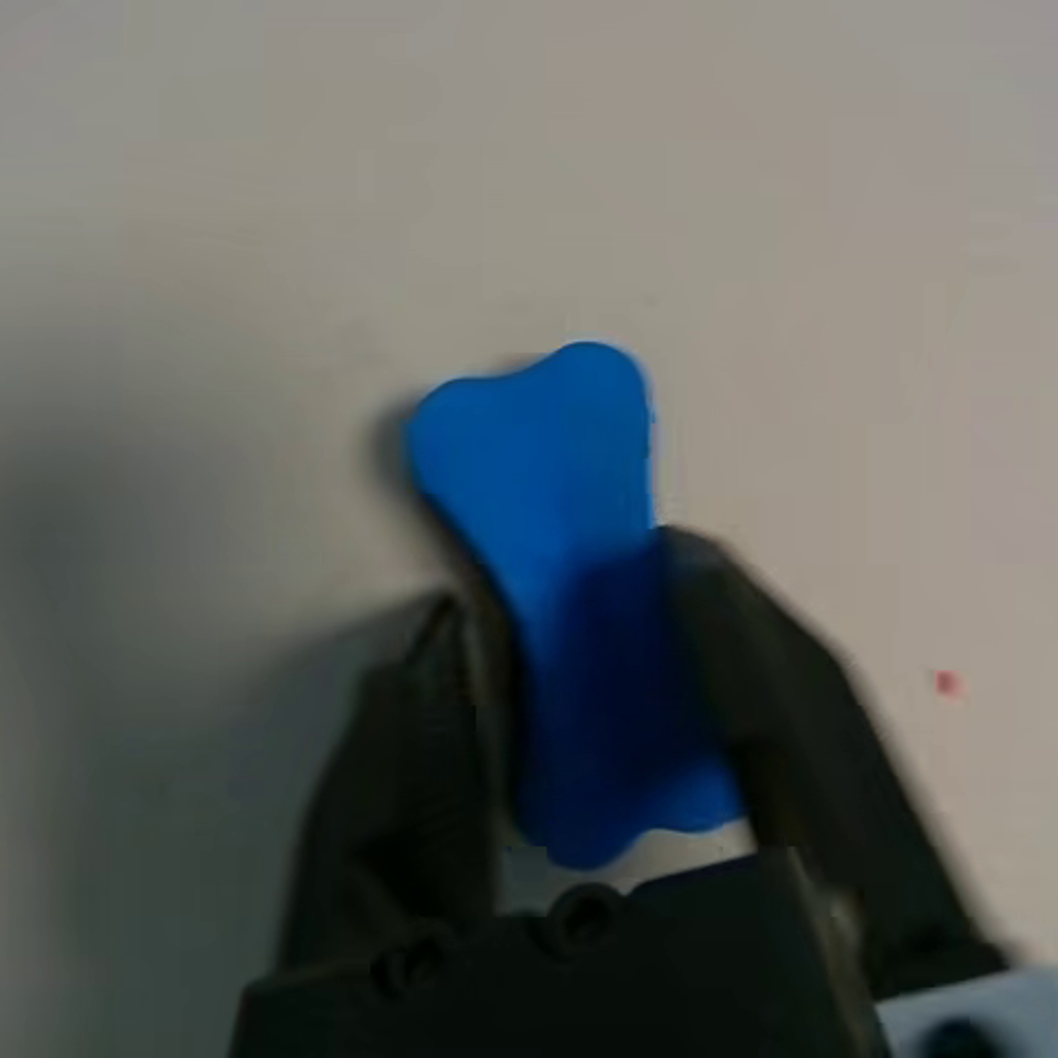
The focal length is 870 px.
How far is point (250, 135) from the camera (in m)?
0.16
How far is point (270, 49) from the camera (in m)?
0.16
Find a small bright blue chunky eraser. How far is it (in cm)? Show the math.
Pixel: (583, 598)
Endpoints: (511, 373), (655, 827)
Apparent size = sqrt((655 - 511)^2 + (827 - 373)^2) = 476 px
Physical size ≈ 7.1 cm
Distance from the camera = focal length * physical size / apparent size = 870 * 7.1 / 476 = 13.0 cm
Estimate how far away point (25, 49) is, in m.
0.16
